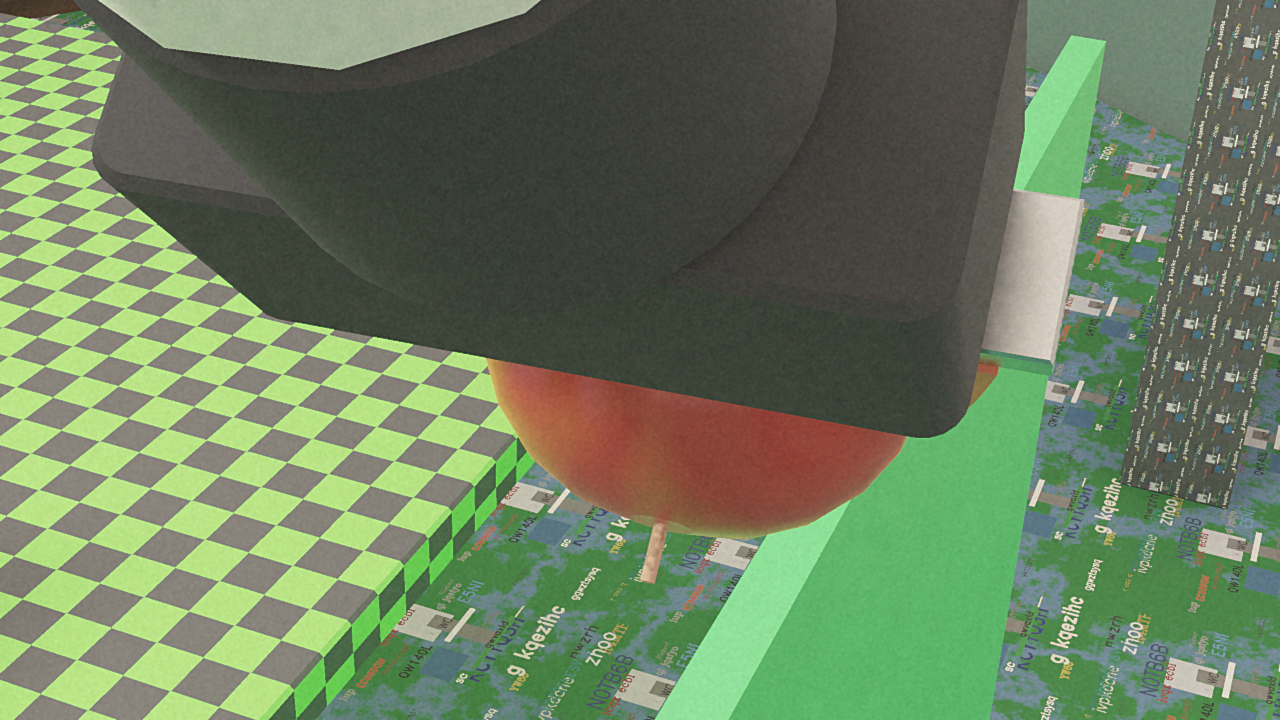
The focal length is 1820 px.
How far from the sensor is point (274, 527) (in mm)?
810

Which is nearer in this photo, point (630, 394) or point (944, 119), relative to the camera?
point (944, 119)

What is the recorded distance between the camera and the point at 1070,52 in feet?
3.389

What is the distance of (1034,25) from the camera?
3167 millimetres

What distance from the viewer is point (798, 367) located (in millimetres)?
218

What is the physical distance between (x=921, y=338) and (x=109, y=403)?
755 mm

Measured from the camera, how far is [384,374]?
925mm

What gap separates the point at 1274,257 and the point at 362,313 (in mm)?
1785

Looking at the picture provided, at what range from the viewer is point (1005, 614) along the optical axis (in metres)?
1.252

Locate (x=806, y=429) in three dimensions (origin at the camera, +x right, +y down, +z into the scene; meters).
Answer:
(0.026, 0.011, 0.288)

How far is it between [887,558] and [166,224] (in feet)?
1.816

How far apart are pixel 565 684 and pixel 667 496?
1.490 metres

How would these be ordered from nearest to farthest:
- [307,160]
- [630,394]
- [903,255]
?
[307,160], [903,255], [630,394]

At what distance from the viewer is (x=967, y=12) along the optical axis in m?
0.199

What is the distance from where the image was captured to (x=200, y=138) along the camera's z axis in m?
0.213

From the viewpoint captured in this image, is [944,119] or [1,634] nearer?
[944,119]

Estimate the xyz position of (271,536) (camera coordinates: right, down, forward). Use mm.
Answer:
(-163, 78, 804)

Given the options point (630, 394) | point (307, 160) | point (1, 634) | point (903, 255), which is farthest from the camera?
point (1, 634)

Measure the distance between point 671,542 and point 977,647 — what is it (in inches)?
33.25

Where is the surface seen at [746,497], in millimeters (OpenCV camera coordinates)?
(17, 22, 295)

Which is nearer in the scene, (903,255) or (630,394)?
(903,255)

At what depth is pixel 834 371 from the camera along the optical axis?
0.707ft
